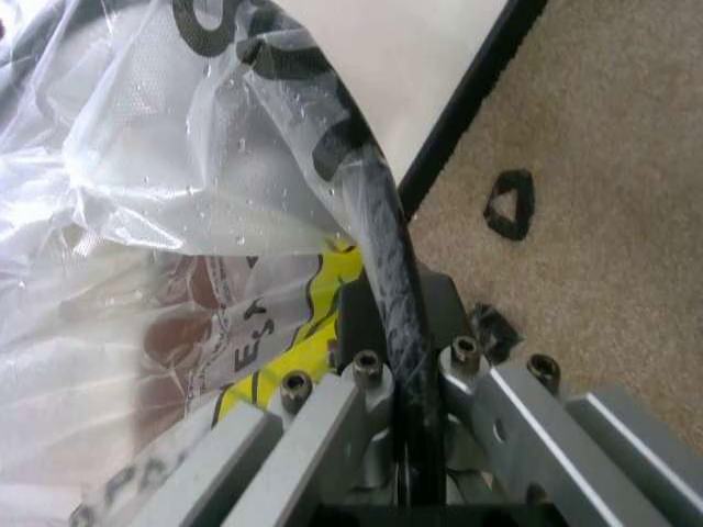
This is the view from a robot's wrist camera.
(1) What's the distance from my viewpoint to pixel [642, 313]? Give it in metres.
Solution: 0.332 m
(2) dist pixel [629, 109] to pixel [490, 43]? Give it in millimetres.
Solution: 162 mm
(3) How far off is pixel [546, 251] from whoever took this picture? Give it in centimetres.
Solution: 40.4 cm
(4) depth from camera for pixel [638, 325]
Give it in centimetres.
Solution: 33.3 cm
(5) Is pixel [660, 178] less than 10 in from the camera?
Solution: nope
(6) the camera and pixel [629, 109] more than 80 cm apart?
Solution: nope
